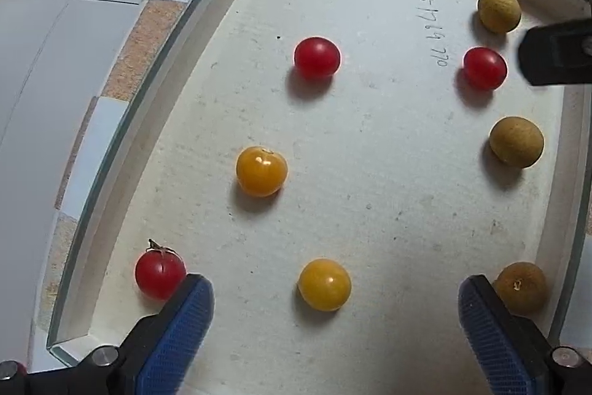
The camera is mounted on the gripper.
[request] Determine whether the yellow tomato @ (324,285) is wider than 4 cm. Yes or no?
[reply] No.
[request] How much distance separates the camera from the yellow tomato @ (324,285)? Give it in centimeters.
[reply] 14.7
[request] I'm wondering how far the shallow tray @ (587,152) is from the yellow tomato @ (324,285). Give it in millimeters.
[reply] 144
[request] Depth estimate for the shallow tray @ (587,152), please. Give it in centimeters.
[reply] 16.1
